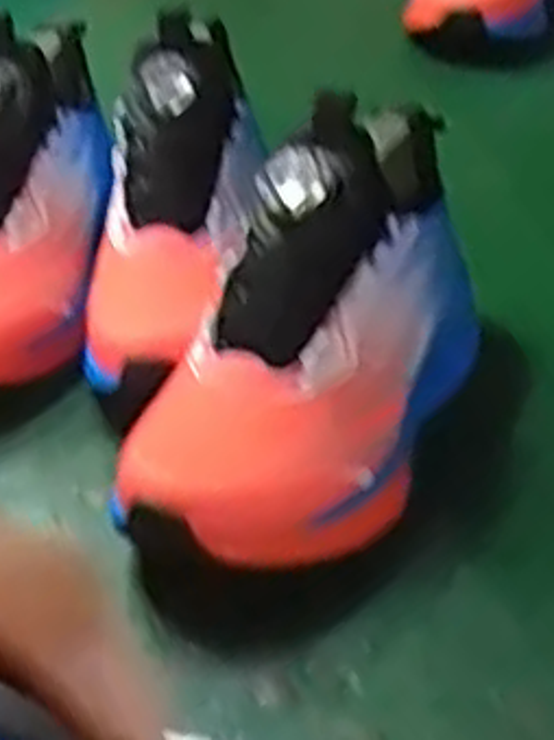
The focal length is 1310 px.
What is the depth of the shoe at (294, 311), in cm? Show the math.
Edge pixels: (440, 118), (218, 563)
True size across the line of sight: about 19.3 cm
Size in the image = sqrt((440 - 218)^2 + (563 - 118)^2) = 497 px
Depth = focal length * true size / size in the image = 1310 * 19.3 / 497 = 50.9 cm
